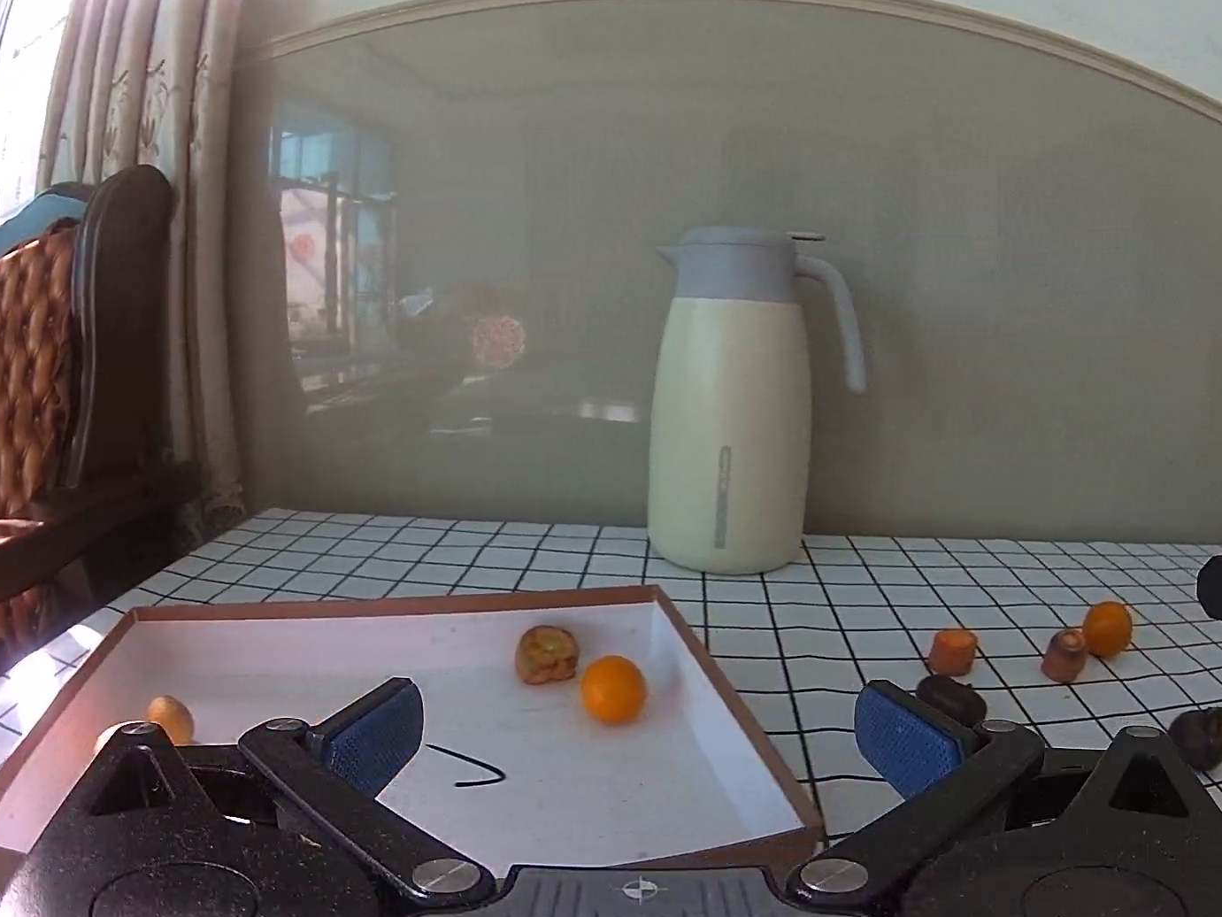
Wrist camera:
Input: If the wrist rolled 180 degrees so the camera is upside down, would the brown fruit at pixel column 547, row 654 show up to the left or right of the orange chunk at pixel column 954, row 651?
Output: right
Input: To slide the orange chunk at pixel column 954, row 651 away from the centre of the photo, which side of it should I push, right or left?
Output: left
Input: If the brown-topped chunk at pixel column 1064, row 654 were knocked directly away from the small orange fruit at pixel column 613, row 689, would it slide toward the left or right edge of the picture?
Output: right
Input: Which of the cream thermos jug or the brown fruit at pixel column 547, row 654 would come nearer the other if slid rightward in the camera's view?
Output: the brown fruit
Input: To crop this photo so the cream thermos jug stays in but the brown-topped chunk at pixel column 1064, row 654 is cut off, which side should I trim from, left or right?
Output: right
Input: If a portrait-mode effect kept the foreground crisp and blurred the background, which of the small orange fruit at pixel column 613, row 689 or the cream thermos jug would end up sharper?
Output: the small orange fruit
